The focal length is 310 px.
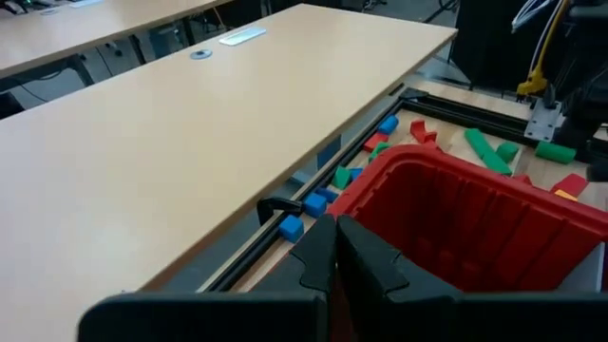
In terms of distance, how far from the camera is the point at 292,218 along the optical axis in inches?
20.71

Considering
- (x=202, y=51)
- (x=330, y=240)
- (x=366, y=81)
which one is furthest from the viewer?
(x=202, y=51)

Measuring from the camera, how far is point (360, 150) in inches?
26.71

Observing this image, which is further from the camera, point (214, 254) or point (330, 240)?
point (214, 254)

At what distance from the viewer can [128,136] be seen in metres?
0.70

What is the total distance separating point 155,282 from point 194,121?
40.9 cm

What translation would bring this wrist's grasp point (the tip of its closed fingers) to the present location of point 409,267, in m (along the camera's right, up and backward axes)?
(0.013, -0.001, 0.042)

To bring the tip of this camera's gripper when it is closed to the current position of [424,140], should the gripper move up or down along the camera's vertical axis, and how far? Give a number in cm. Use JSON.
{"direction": "up", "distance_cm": 9.4}

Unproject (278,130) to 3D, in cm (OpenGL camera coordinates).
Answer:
(-6.2, 9.6, -68.4)

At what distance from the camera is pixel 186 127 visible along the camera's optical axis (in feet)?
2.33

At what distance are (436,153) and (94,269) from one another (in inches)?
19.72

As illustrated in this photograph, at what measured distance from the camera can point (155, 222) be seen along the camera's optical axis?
508mm

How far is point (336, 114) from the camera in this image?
2.359ft

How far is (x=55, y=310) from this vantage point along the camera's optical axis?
1.335 feet

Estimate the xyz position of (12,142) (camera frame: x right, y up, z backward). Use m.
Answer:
(-0.682, 0.072, -0.707)

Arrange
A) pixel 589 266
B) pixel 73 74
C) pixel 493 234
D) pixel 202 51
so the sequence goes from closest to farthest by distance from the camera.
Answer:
pixel 589 266 < pixel 493 234 < pixel 202 51 < pixel 73 74

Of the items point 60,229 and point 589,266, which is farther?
point 60,229

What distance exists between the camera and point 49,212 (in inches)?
21.18

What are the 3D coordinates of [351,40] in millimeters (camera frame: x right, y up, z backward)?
(153, 459, -1055)

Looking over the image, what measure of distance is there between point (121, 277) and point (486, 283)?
19.63 inches

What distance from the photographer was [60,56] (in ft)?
3.74

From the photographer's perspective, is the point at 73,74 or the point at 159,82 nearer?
the point at 159,82

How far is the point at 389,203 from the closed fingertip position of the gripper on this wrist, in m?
0.28

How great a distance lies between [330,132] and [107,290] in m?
0.48

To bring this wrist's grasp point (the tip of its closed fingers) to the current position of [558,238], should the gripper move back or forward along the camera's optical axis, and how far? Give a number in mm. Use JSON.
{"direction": "forward", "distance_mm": 193}

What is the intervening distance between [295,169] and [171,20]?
121.8 cm

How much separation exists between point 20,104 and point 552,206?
99.10 inches
